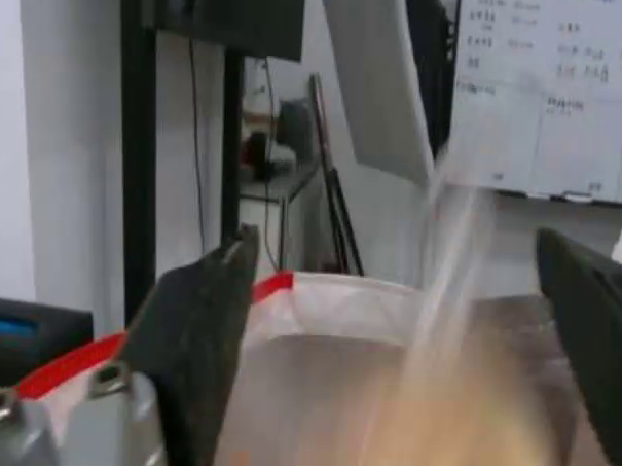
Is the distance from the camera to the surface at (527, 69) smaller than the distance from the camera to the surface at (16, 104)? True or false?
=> False
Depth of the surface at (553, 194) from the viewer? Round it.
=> Approximately 2.5 m
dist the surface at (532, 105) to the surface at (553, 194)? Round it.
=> Approximately 0.4 m
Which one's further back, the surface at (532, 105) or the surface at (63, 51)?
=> The surface at (532, 105)
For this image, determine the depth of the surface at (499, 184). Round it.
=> Approximately 2.5 m
